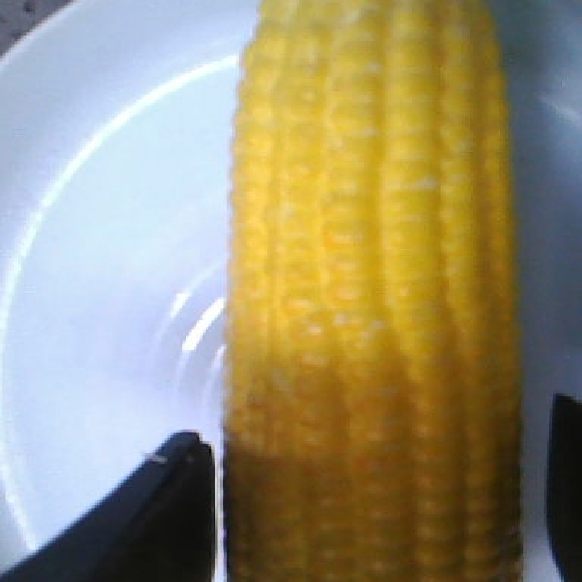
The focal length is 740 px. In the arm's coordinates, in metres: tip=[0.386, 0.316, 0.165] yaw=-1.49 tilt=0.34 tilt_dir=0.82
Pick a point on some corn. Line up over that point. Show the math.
Corn: pixel (373, 390)
Spot straight below the gripper: (390, 482)
Offset right in the picture ≈ 0.002 m
Offset up in the picture ≈ 0.019 m
Picture right, in the arm's axes = (cos(yaw), sin(yaw)) = (cos(-1.49), sin(-1.49)) = (0.081, -0.997)
Picture up, in the arm's axes = (-sin(yaw), cos(yaw)) = (0.997, 0.081)
Move = offset right × picture right + offset up × picture up = 0.002 × (0.081, -0.997) + 0.019 × (0.997, 0.081) = (0.019, 0.000) m
New position = tip + move = (0.386, 0.316) + (0.019, 0.000) = (0.405, 0.316) m
Distance to move = √(0.019² + 0.000²) = 0.019 m
Lined up already (within 0.02 m)? 0.019 < 0.02, so yes
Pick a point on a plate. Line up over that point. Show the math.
Plate: pixel (61, 235)
Spot straight below the gripper: (390, 482)
Offset right in the picture ≈ -0.075 m
Offset up in the picture ≈ 0.038 m
Picture right, in the arm's axes = (cos(yaw), sin(yaw)) = (cos(-1.49), sin(-1.49)) = (0.081, -0.997)
Picture up, in the arm's axes = (-sin(yaw), cos(yaw)) = (0.997, 0.081)
Move = offset right × picture right + offset up × picture up = -0.075 × (0.081, -0.997) + 0.038 × (0.997, 0.081) = (0.032, 0.078) m
New position = tip + move = (0.386, 0.316) + (0.032, 0.078) = (0.418, 0.394) m
Distance to move = √(0.032² + 0.078²) = 0.084 m
Lined up already (within 0.02 m)? 0.084 ≥ 0.02, so no
